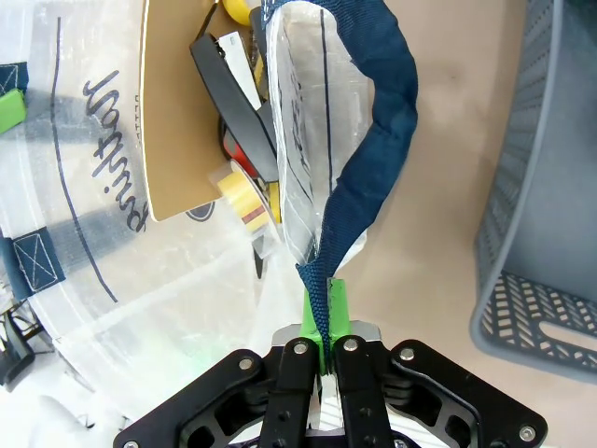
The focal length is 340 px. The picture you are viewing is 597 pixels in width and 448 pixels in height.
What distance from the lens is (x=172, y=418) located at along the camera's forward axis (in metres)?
0.078

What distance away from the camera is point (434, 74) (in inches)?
10.64

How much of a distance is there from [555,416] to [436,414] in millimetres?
396

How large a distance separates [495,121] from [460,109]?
36mm

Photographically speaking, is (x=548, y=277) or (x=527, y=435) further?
(x=548, y=277)

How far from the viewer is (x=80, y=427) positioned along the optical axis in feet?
1.566

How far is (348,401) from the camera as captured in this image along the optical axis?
0.080m

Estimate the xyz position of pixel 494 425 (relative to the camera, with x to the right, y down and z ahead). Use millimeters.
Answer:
(50, 50, 65)

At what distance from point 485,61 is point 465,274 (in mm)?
208

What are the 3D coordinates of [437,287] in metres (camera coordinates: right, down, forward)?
(0.139, 0.056, 0.313)

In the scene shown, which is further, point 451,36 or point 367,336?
point 451,36

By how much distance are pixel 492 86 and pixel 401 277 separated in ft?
0.681

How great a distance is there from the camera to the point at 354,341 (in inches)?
4.21

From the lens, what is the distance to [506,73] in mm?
246

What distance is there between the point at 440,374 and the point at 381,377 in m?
0.019

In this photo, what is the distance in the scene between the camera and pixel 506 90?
0.823ft

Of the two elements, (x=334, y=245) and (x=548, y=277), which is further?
(x=548, y=277)

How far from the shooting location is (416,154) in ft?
0.962

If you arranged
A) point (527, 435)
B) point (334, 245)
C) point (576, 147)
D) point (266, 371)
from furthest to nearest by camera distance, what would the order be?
1. point (576, 147)
2. point (334, 245)
3. point (266, 371)
4. point (527, 435)

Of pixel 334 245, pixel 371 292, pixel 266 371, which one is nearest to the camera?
pixel 266 371

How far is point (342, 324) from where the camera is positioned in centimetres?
12.1

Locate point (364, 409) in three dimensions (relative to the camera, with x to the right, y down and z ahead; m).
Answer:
(0.017, 0.046, 0.077)

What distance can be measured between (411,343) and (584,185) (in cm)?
27.5
